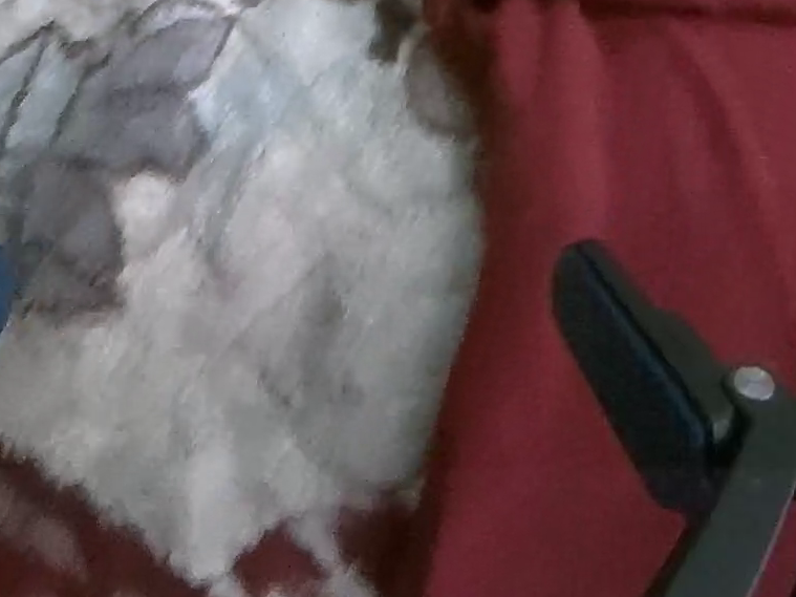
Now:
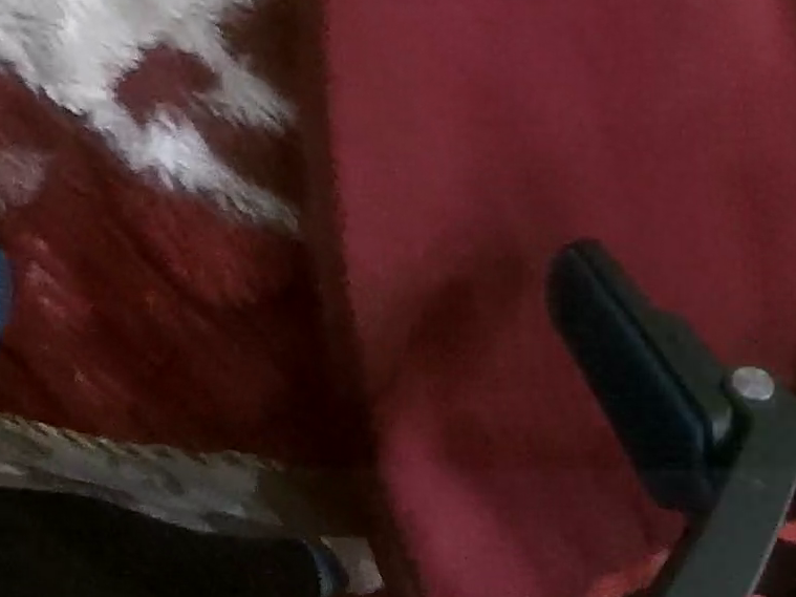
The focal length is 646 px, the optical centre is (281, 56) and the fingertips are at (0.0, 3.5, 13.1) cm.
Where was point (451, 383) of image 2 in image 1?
out of view
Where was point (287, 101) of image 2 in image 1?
out of view
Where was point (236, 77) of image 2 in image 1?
[345, 577]
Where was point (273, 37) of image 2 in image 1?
[384, 546]
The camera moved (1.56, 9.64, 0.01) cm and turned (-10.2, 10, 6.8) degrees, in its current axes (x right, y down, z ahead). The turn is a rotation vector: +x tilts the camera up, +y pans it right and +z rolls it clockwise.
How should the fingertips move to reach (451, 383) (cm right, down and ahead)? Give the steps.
In image 1: out of view, so can't triangulate
Estimated depth ≈ 10.9 cm
Right of the camera ≈ 3.2 cm
Down from the camera ≈ 6.2 cm
Offset = (right, down, depth) - fingertips = (3.2, 6.2, 10.9) - (0.0, 3.5, 13.1) = (3.2, 2.7, -2.2) cm
Would the fingertips close on that exact spot? no
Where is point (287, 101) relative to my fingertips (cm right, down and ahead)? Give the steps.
In image 1: out of view, so can't triangulate
Estimated depth ≈ 13.7 cm
Right of the camera = (x - centre x) · depth / focal length = (287 - 281) · 13.7 / 646 = 0.1 cm
Down from the camera = (y - centre y) · depth / focal length = (101 - 56) · 13.7 / 646 = 1.0 cm
Offset = (right, down, depth) - fingertips = (0.1, 1.0, 13.7) - (0.0, 3.5, 13.1) = (0.1, -2.5, 0.6) cm
Would the fingertips close on that exact spot? no
